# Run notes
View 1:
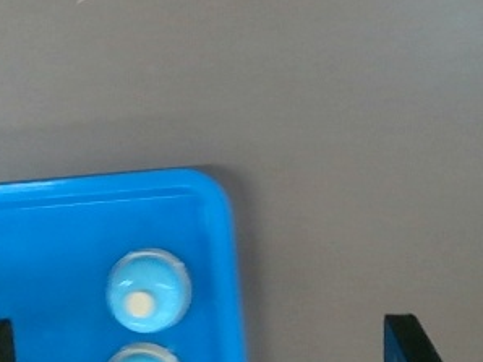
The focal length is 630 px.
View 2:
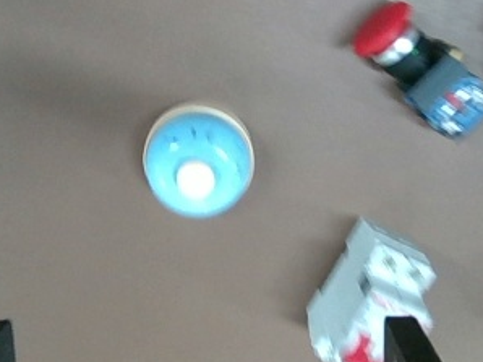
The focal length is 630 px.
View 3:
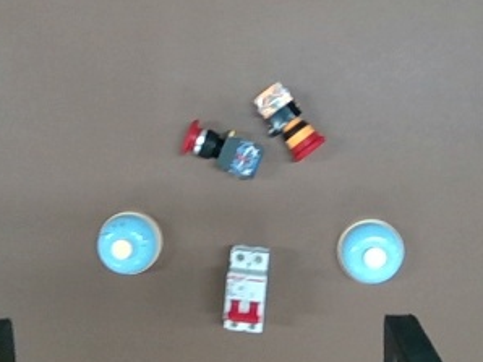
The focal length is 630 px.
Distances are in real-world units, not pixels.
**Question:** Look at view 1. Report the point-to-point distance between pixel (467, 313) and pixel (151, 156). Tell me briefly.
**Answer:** 10.9 inches

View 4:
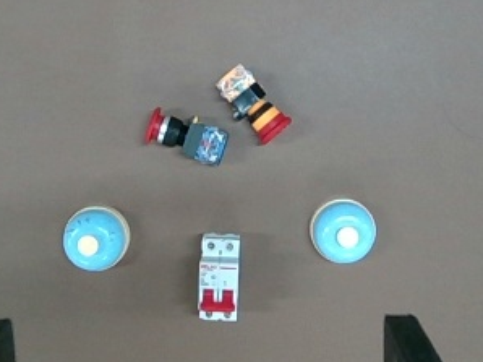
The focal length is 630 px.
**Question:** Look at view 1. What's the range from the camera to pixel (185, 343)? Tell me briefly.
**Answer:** It's about 20.9 inches away.

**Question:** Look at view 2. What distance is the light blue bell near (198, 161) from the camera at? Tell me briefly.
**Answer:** Roughly 13.1 inches from the viewpoint.

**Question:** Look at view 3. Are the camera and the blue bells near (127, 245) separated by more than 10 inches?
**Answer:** Yes.

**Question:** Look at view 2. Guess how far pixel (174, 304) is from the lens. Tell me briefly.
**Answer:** That's 16.2 inches.

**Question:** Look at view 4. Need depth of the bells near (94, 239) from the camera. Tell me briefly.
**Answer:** 23.6 inches from the camera.

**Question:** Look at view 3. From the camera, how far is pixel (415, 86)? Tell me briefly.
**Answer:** It's 24.9 inches away.

